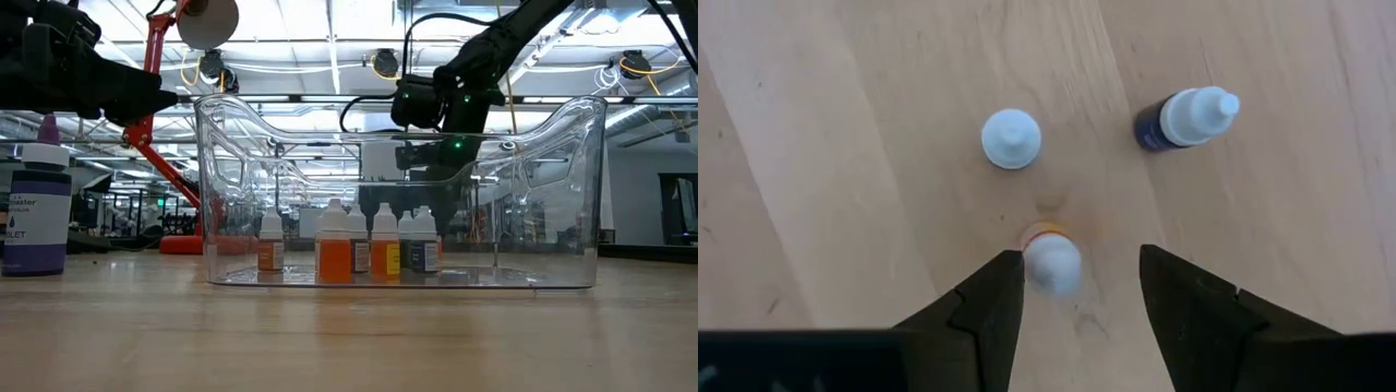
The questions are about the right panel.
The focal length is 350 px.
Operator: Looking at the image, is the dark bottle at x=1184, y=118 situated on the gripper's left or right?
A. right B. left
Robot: A
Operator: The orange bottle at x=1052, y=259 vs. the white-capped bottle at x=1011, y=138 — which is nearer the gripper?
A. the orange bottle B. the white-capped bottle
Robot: A
